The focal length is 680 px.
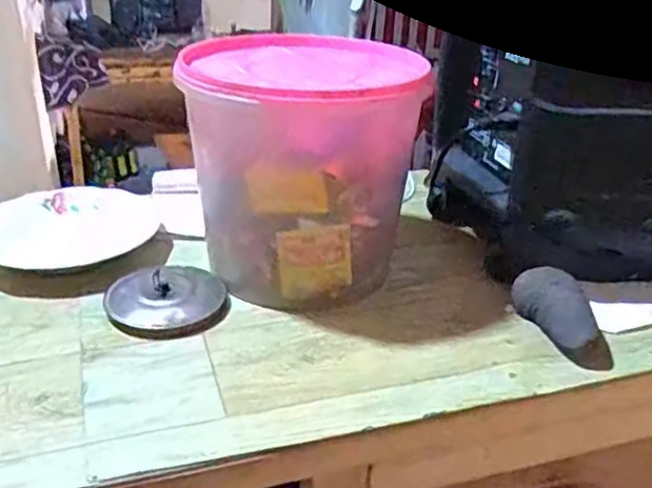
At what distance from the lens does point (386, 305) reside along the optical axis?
73.2 cm

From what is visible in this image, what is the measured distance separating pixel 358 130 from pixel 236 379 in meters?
0.258

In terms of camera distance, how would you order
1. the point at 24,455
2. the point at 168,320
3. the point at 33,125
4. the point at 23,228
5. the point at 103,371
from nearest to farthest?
the point at 24,455 → the point at 103,371 → the point at 168,320 → the point at 23,228 → the point at 33,125

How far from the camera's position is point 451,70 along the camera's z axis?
83.3cm

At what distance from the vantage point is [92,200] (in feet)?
2.887

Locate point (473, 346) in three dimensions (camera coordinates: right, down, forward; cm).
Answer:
(14.5, 10.1, 66.4)

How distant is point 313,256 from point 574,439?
1.011ft

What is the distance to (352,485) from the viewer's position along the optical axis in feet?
1.901

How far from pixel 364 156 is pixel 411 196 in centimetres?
32.6

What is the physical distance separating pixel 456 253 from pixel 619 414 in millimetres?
265

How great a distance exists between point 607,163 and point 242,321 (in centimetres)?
40.6

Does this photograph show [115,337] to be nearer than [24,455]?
No

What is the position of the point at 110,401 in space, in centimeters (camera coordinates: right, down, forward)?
(-18.3, 13.3, 57.4)

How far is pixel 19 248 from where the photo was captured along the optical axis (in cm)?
83.1

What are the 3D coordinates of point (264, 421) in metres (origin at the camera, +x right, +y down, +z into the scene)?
(-0.050, 0.146, 0.556)

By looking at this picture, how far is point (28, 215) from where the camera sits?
83.7 cm

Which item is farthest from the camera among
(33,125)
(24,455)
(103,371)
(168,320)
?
(33,125)

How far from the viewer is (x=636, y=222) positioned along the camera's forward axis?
2.334 ft

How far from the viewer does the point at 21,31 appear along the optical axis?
2506 millimetres

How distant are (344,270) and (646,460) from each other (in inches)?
14.97

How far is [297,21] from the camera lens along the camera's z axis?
1444mm

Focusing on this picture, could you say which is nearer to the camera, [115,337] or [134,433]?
[134,433]
